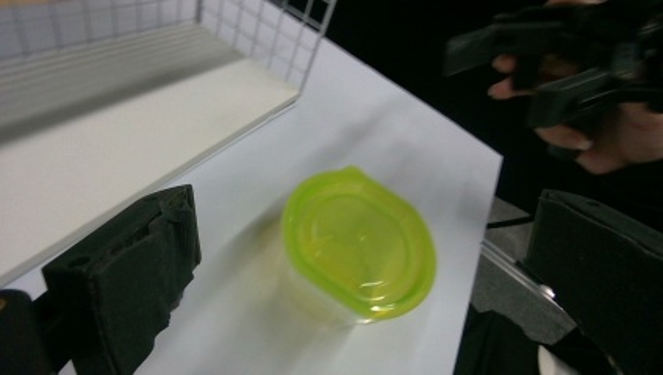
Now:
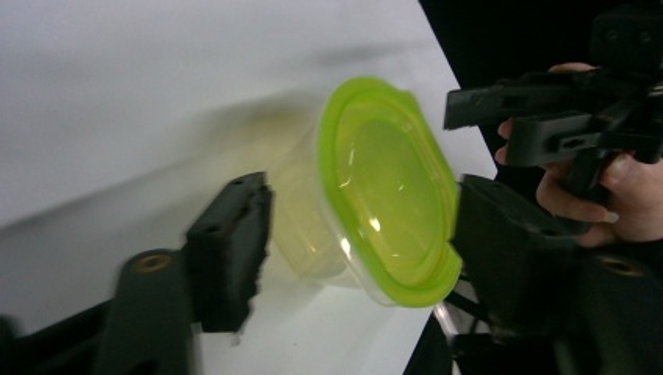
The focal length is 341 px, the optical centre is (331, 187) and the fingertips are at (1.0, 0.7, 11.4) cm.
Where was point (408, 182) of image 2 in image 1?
[369, 230]
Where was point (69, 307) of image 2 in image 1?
out of view
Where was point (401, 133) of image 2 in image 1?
[353, 196]
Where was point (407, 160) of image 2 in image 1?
[364, 213]
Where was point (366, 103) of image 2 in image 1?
[317, 191]
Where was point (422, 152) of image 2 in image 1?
[377, 200]
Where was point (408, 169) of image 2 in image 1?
[366, 220]
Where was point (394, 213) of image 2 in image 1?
[362, 257]
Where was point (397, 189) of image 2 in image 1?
[360, 241]
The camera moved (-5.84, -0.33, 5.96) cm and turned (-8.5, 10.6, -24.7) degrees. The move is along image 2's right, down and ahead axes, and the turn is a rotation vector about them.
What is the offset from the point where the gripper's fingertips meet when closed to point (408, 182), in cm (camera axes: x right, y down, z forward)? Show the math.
In image 1: (369, 230)
Lens distortion: small
Corrected for the turn = (369, 230) rotated by (8.5, -10.6, 24.7) degrees = (297, 179)
Shift in x = 297 − 408 = -111 px
Pixels from centre = 297 − 331 = -34 px
Depth = (focal length × move right − pixels from centre × move ahead) ÷ shift = (341 × (-5.84) − (-34) × 5.96) ÷ (-111) = (-1991.44 − (-202.64)) ÷ (-111) = -1788.8 ÷ (-111) = 16.1 cm
Right of the camera = (x − centre x) × depth ÷ focal length = (408 − 331) × 16.1 ÷ 341 = 3.6 cm
Down from the camera = (y − centre y) × depth ÷ focal length = (182 − 187) × 16.1 ÷ 341 = -0.2 cm
From the fingertips = (right, down, depth) − fingertips = (3.6, -0.2, 16.1) − (1.0, 0.7, 11.4) = (2.6, -0.9, 4.7) cm
Is that point where the fingertips would close? no
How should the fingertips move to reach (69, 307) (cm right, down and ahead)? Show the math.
In image 1: out of view, so can't triangulate
Depth ≈ 10.6 cm
Right of the camera ≈ -8.3 cm
Down from the camera ≈ 3.8 cm
From the fingertips = (right, down, depth) − fingertips = (-8.3, 3.8, 10.6) − (1.0, 0.7, 11.4) = (-9.3, 3.1, -0.8) cm
Is that point where the fingertips would close? no
